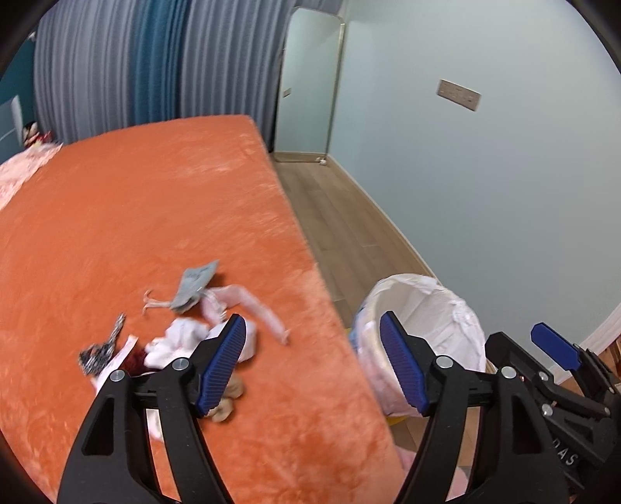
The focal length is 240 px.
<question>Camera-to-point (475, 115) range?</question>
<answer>approximately 71.7 cm</answer>
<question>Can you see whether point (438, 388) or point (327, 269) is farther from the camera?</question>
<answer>point (327, 269)</answer>
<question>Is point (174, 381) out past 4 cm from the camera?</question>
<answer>yes</answer>
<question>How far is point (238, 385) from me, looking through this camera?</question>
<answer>approximately 24.7 cm</answer>
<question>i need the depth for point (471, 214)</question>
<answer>approximately 85.9 cm</answer>
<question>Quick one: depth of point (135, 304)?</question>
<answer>approximately 30.8 cm</answer>
